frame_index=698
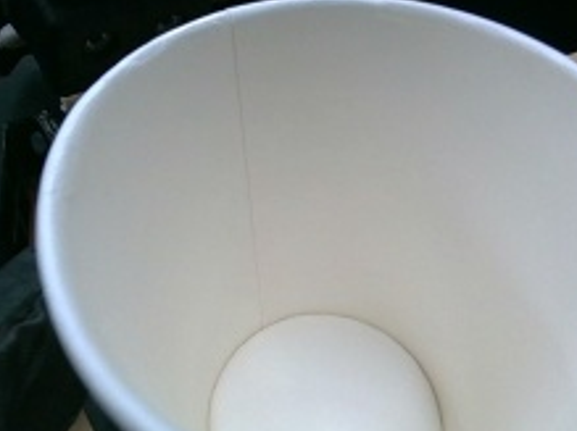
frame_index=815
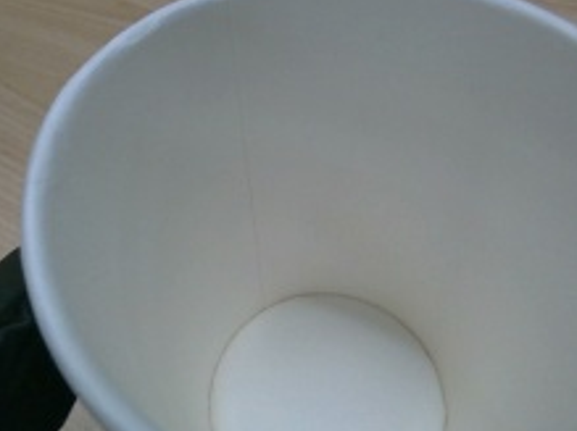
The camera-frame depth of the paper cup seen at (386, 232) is 10.8 cm.
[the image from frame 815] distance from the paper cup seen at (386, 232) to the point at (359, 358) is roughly 3.4 cm
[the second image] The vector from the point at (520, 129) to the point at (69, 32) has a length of 19.5 cm.
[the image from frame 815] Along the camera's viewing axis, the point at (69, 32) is 22.3 cm out.
